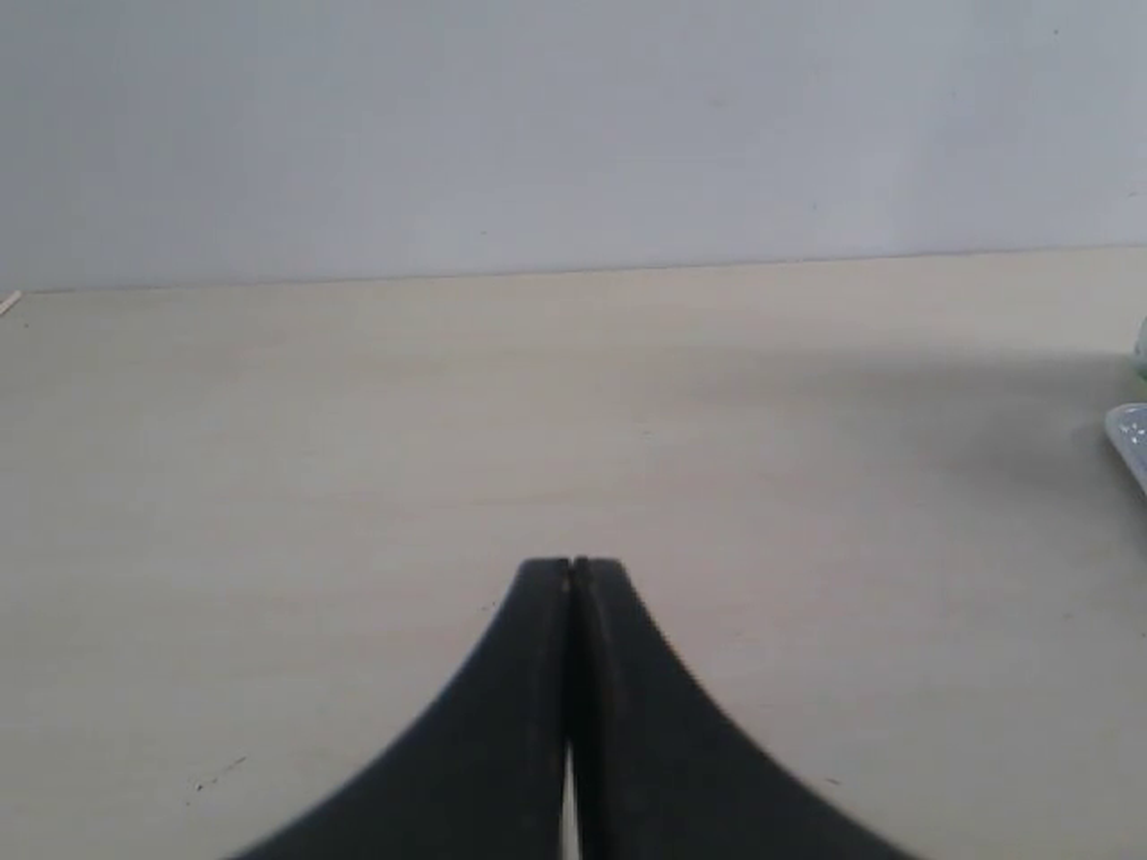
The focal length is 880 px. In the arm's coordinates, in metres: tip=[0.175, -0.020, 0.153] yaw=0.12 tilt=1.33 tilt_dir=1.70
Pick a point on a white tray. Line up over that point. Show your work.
White tray: at (1129, 439)
Spot straight below the gripper: below the image
Offset right in the image: about 0.279 m
Offset up in the image: about 0.283 m
Image right, in the arm's axes = (cos(yaw), sin(yaw)) = (cos(0.12), sin(0.12)) = (0.993, 0.120)
Image up, in the arm's axes = (-sin(yaw), cos(yaw)) = (-0.120, 0.993)
Move = offset right * image right + offset up * image up = 0.279 * (0.993, 0.120) + 0.283 * (-0.120, 0.993) = (0.243, 0.314) m
New position = tip + move = (0.175, -0.020) + (0.243, 0.314) = (0.418, 0.294) m
Distance to move = sqrt(0.243^2 + 0.314^2) = 0.397 m
Already lined up (within 0.02 m)? 0.397 >= 0.02, so no
